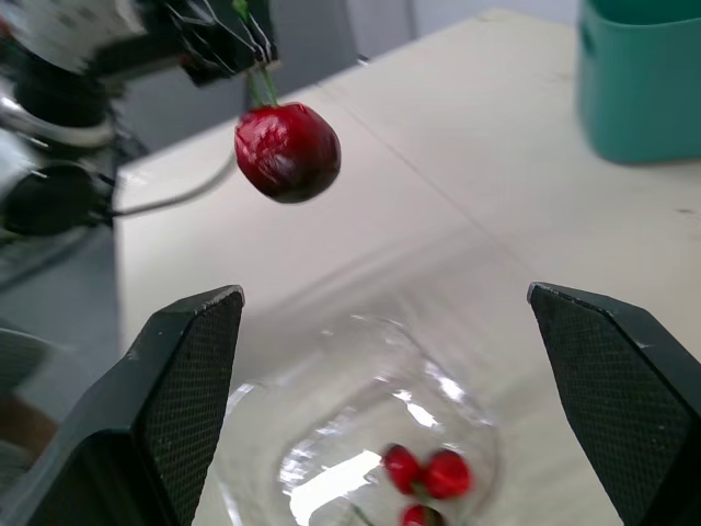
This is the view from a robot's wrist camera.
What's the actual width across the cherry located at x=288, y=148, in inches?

It's about 1.5 in across.

